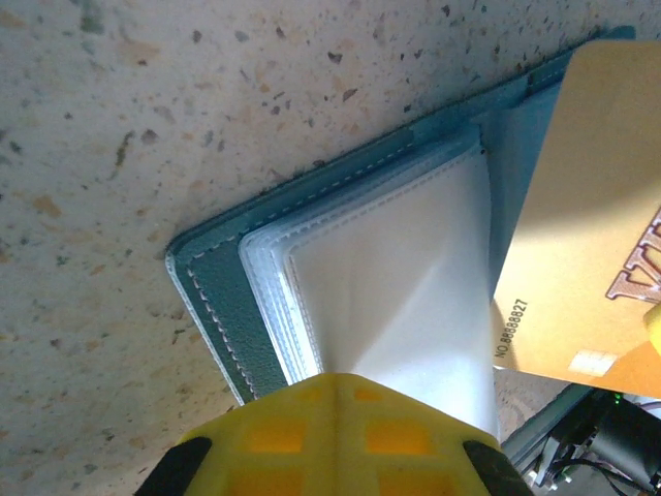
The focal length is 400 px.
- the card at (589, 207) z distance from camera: 0.074 m
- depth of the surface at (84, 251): 0.060 m
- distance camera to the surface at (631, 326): 0.089 m
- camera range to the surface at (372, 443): 0.072 m
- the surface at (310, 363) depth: 0.086 m
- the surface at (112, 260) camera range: 0.063 m
